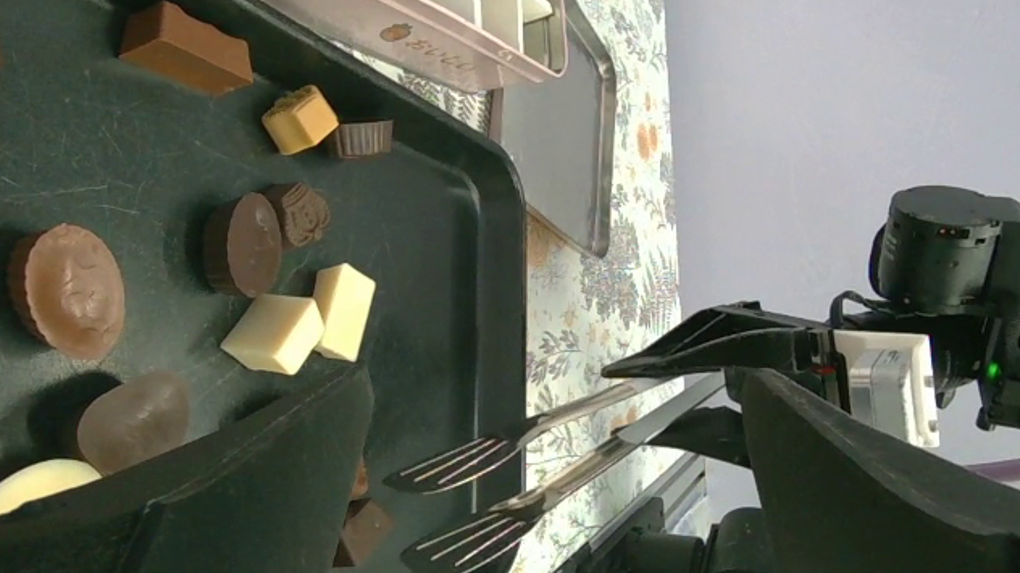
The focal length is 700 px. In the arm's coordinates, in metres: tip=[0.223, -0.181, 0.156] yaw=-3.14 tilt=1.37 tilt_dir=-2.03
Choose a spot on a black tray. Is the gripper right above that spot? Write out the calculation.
Black tray: at (113, 154)
Where the gripper would land: (153, 387)
Gap right in the image ~ -0.011 m
Gap up in the image ~ 0.072 m
Image right, in the arm's axes = (cos(yaw), sin(yaw)) = (cos(-3.14), sin(-3.14)) = (-1.000, -0.002)
Image up, in the arm's axes = (-sin(yaw), cos(yaw)) = (0.002, -1.000)
Move = gap right * image right + gap up * image up = -0.011 * (-1.000, -0.002) + 0.072 * (0.002, -1.000) = (0.011, -0.072) m
Target = tip + move = (0.223, -0.181) + (0.011, -0.072) = (0.234, -0.253) m
Distance to move = sqrt(0.011**2 + (-0.072)**2) = 0.073 m
Lined up (within 0.02 m)? 0.073 >= 0.02, so no
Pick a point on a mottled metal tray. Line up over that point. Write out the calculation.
Mottled metal tray: at (551, 125)
Where the gripper would land: (153, 387)
Gap right in the image ~ 0.291 m
Gap up in the image ~ 0.207 m
Image right, in the arm's axes = (cos(yaw), sin(yaw)) = (cos(-3.14), sin(-3.14)) = (-1.000, -0.002)
Image up, in the arm's axes = (-sin(yaw), cos(yaw)) = (0.002, -1.000)
Move = gap right * image right + gap up * image up = 0.291 * (-1.000, -0.002) + 0.207 * (0.002, -1.000) = (-0.291, -0.208) m
Target = tip + move = (0.223, -0.181) + (-0.291, -0.208) = (-0.068, -0.389) m
Distance to move = sqrt((-0.291)**2 + (-0.208)**2) = 0.358 m
Lined up before the move (within 0.02 m)? 0.358 >= 0.02, so no
